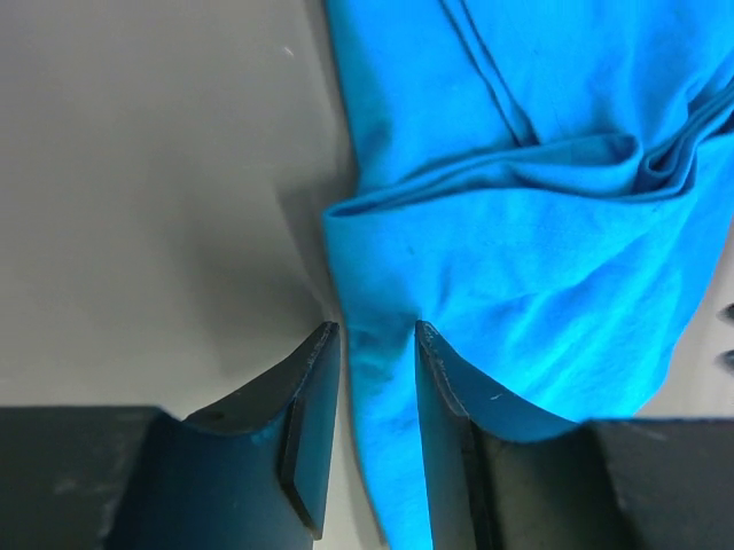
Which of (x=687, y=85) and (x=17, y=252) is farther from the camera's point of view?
(x=687, y=85)

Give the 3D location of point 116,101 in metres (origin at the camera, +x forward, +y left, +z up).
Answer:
(0.098, 0.057, 0.039)

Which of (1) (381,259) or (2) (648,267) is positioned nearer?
(1) (381,259)

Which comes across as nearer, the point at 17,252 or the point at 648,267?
the point at 17,252

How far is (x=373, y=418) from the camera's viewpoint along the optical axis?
6.60 inches

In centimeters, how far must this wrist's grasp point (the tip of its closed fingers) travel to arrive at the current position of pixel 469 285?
3.6

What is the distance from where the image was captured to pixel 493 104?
14.1 cm

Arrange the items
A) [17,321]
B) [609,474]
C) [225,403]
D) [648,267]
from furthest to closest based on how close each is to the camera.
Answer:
[648,267], [17,321], [225,403], [609,474]

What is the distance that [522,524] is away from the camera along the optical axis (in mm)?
45

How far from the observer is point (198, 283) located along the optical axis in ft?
0.41

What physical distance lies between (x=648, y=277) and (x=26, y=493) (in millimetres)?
241

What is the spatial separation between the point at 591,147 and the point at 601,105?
15 millimetres

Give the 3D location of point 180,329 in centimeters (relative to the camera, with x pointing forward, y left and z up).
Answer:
(12.6, 5.4, -1.5)

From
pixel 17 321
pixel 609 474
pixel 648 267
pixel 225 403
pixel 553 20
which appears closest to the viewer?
pixel 609 474

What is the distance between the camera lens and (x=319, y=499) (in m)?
0.10

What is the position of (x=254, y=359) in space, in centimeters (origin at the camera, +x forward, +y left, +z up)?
(14.2, 3.8, -2.7)

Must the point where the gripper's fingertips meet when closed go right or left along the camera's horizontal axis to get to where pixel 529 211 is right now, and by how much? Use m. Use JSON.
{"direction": "right", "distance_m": 0.051}

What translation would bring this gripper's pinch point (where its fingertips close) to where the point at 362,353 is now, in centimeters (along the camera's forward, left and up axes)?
(0.6, 0.4, -0.8)

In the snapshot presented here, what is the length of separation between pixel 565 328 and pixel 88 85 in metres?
0.19

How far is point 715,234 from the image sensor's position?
0.23 meters

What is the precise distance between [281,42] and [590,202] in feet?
0.35

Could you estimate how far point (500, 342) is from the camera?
177 mm

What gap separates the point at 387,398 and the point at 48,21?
14.1 centimetres

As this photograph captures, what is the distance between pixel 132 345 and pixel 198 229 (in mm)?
37

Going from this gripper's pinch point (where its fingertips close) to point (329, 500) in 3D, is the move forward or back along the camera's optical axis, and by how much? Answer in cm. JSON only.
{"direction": "forward", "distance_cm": 3.7}

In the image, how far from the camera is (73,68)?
0.304 feet

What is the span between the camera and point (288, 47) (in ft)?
0.37
